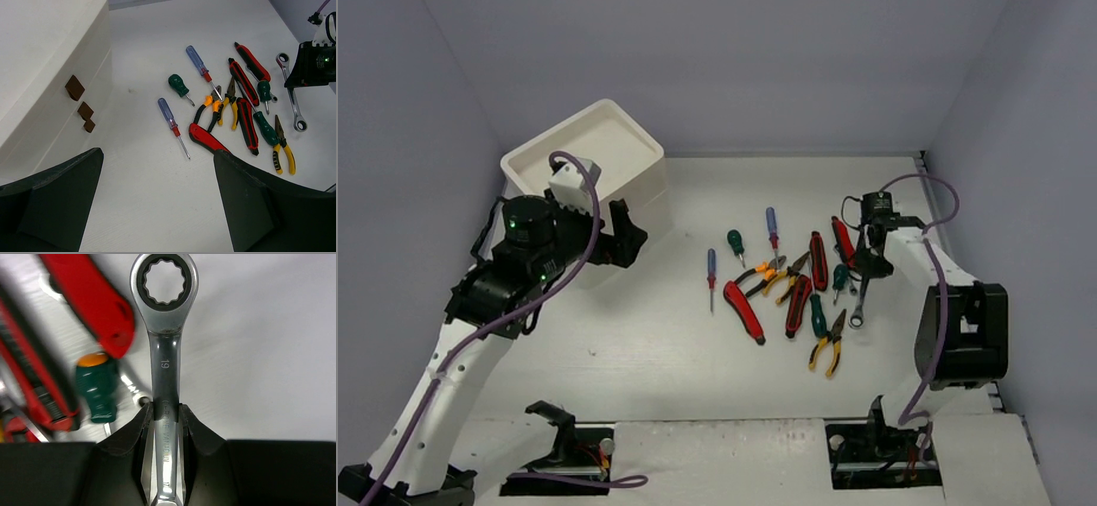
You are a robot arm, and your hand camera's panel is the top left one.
Distance from the fingertips to the green stubby screwdriver at column 178, row 85: 15.1 inches.
